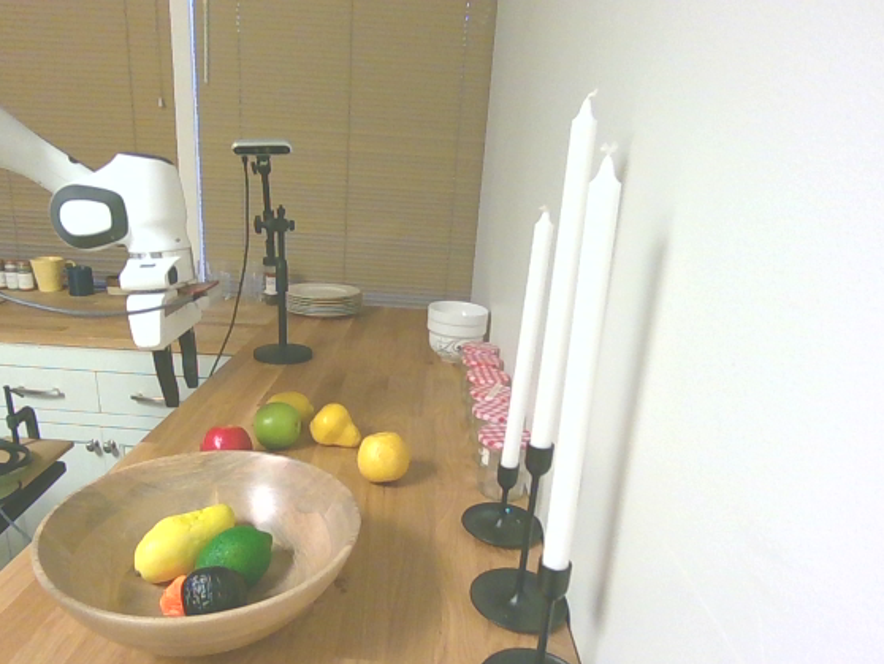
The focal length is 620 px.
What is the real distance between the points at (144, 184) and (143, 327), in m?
0.186
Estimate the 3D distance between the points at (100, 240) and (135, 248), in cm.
4.4
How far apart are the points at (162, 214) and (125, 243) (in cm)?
6.9
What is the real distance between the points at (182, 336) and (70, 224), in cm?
22.2
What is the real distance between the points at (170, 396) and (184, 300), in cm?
14.6
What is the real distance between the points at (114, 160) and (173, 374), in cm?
29.1
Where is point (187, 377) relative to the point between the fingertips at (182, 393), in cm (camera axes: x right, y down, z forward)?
-0.3, -2.4, 3.5
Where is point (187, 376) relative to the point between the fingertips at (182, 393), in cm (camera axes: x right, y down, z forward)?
-0.3, -2.7, 3.4
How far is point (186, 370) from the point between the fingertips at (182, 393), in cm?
4.8
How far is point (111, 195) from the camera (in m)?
0.805
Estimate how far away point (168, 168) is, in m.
0.823
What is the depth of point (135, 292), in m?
0.810
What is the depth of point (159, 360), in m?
0.860
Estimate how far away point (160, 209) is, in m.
0.822
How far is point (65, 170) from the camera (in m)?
0.910
